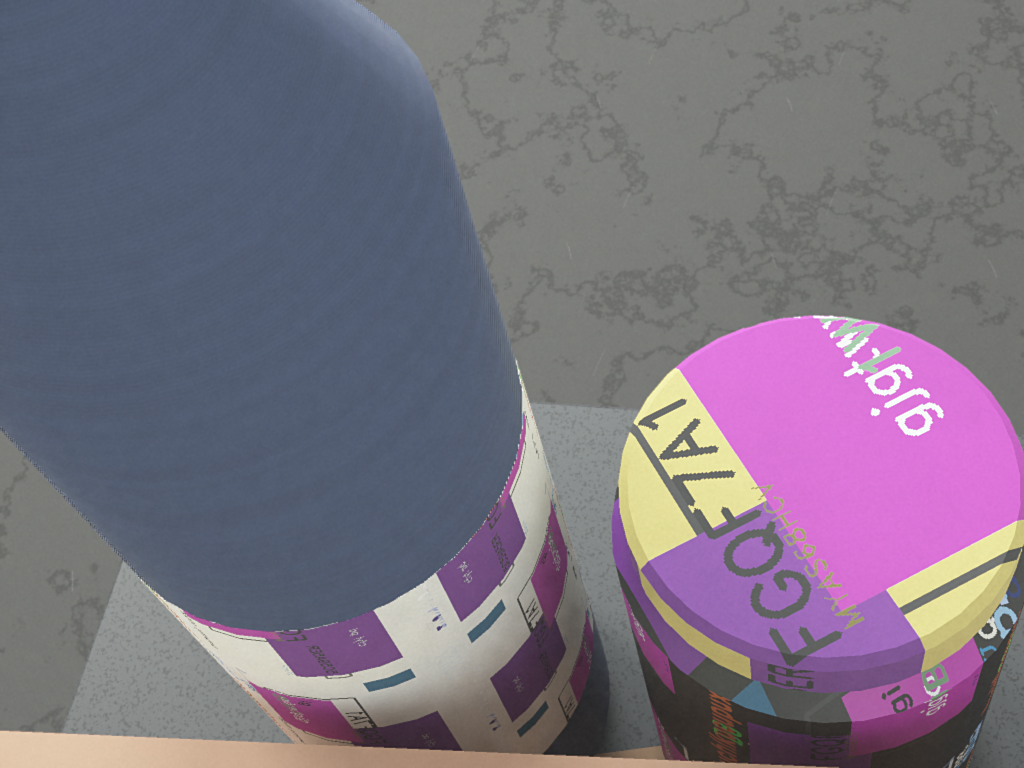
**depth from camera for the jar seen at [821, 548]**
26.4 cm

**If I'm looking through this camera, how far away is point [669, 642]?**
27.8 cm

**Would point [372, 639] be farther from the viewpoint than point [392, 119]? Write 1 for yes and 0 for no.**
1

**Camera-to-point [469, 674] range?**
29.6 cm

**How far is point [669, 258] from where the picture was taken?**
128.8 cm

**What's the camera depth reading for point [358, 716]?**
29.6 cm

